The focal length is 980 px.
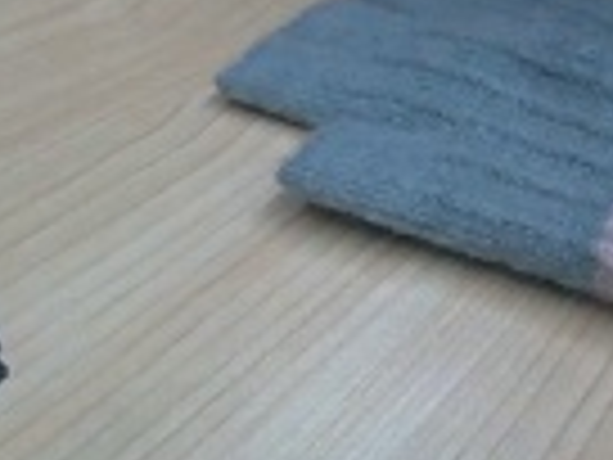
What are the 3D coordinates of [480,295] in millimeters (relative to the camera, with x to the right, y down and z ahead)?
(32, 12, 181)

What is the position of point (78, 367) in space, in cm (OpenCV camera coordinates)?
(-3.9, 2.4, 17.5)

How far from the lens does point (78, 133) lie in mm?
230

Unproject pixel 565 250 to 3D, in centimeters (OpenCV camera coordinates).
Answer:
(4.6, 0.3, 17.2)

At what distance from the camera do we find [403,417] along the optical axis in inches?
6.34

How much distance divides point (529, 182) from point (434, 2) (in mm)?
78

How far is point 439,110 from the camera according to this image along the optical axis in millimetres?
206

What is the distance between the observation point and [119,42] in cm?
26.2

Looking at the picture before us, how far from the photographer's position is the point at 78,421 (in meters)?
0.166

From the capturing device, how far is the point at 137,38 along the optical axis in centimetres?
26.3

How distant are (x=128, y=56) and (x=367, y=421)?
0.441 ft

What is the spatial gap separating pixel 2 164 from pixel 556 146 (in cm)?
12.2

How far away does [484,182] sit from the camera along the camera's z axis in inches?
7.35

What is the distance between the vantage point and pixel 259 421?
16.3 centimetres

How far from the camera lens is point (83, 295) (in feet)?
0.620
